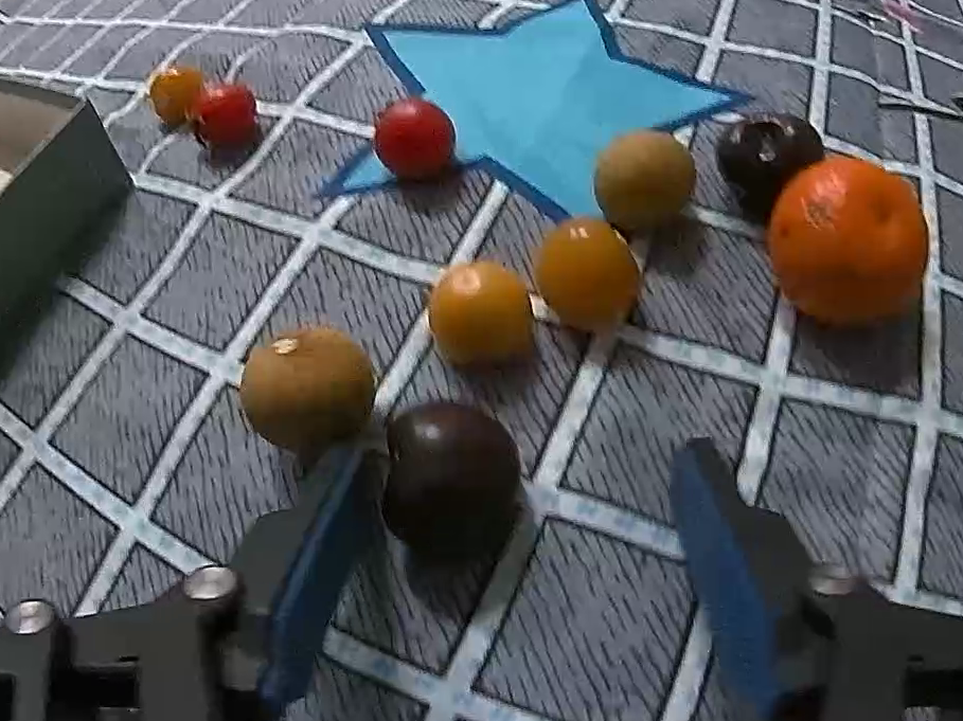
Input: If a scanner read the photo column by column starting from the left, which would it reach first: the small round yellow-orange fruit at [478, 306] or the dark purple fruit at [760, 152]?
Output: the small round yellow-orange fruit
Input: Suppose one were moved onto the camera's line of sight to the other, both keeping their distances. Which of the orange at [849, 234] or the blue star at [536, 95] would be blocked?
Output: the blue star
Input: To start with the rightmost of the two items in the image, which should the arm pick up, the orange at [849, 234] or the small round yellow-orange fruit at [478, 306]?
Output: the orange
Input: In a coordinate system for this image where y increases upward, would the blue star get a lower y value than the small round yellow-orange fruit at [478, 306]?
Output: no
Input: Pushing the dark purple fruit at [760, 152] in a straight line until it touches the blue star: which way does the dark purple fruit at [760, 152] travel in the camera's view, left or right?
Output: left
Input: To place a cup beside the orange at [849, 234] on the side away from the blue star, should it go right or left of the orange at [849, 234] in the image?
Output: right
